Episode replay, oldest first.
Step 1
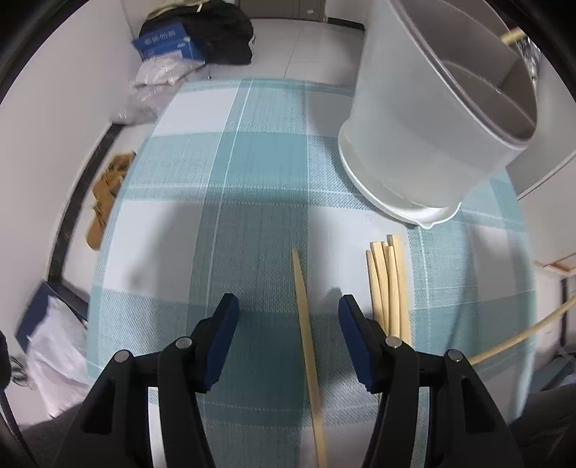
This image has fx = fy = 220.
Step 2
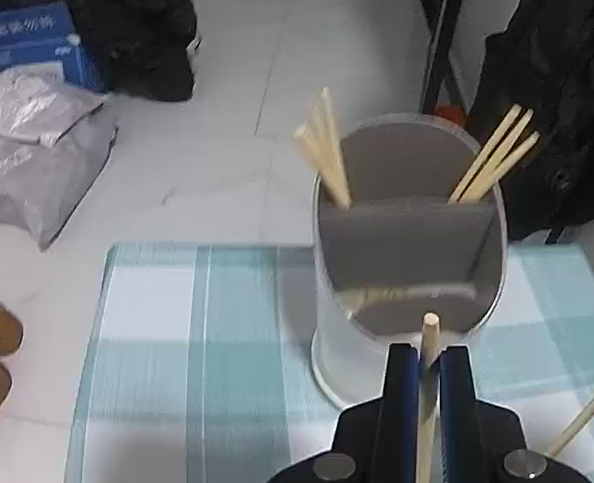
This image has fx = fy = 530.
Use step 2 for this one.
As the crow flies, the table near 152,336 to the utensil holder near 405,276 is 207 mm.
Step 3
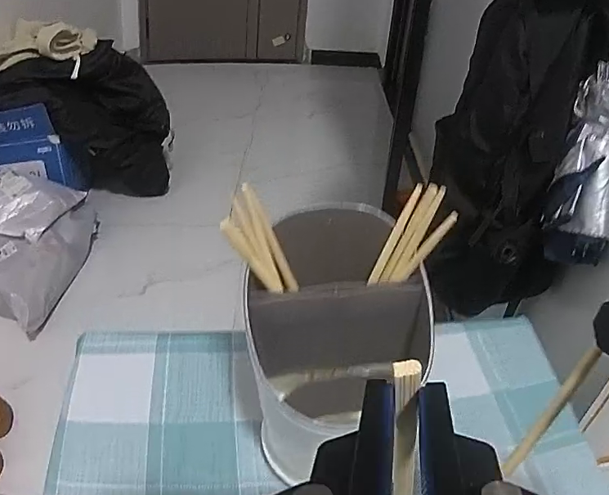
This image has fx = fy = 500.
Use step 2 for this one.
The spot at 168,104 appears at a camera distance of 1411 mm.
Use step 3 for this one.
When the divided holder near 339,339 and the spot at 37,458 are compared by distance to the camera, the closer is the divided holder near 339,339.
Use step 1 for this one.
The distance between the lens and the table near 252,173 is 155 mm.
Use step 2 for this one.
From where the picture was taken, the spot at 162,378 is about 377 mm away.
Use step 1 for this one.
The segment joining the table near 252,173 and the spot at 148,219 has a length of 85 mm.
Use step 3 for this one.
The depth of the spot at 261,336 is 292 mm.
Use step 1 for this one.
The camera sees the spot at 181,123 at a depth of 171 mm.
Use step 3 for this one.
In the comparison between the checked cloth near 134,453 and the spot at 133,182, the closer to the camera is the checked cloth near 134,453.
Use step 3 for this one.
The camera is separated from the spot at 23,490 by 716 mm.
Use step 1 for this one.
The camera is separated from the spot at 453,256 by 142 mm.
